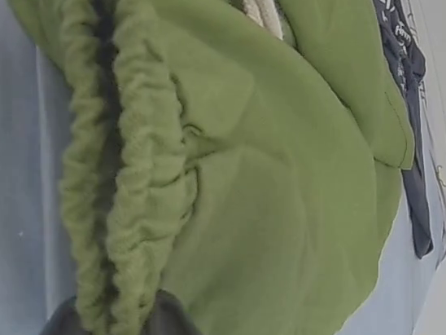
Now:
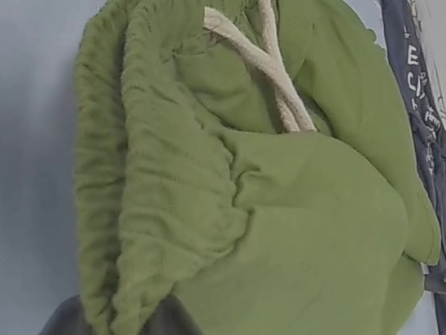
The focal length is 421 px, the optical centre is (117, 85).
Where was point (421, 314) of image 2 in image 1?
[399, 233]
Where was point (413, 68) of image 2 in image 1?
out of view
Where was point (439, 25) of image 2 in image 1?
out of view
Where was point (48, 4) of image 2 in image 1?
out of view
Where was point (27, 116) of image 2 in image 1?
out of view
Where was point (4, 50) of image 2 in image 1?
out of view
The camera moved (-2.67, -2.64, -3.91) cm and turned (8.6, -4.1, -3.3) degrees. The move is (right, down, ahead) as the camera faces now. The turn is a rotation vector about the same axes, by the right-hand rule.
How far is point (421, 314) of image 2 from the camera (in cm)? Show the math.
In image 1: (399, 233)
Lens distortion: too large to triangulate
Depth by eye: about 40.7 cm
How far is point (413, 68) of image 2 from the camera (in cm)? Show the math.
In image 1: out of view, so can't triangulate
Depth by eye: about 63.9 cm
